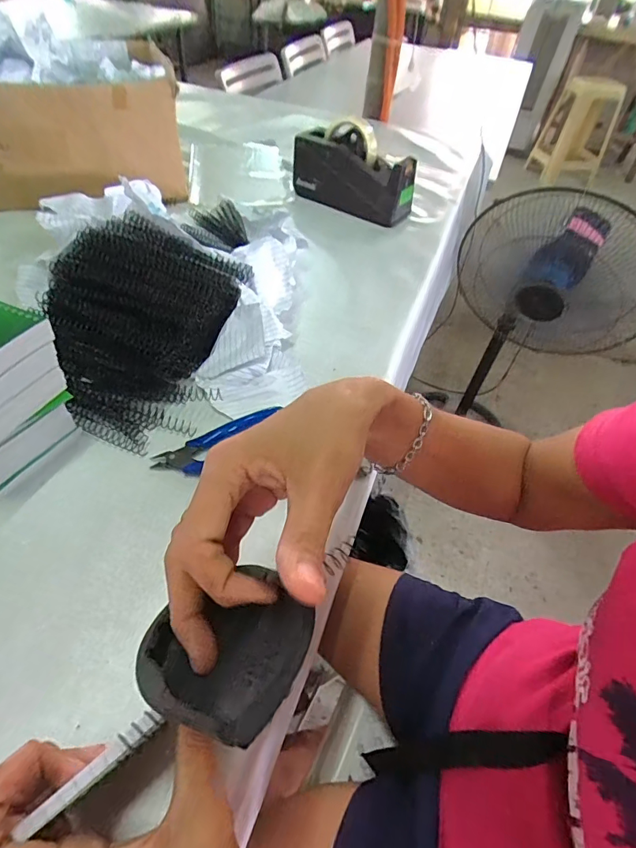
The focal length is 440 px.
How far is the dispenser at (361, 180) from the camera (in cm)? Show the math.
Endpoints: (292, 173), (416, 173)
Physical span ≈ 20.4 cm
Span in pixels = 416 - 292 = 124 px
Depth = focal length × physical span / span in pixels = 440 × 20.4 / 124 = 72.4 cm
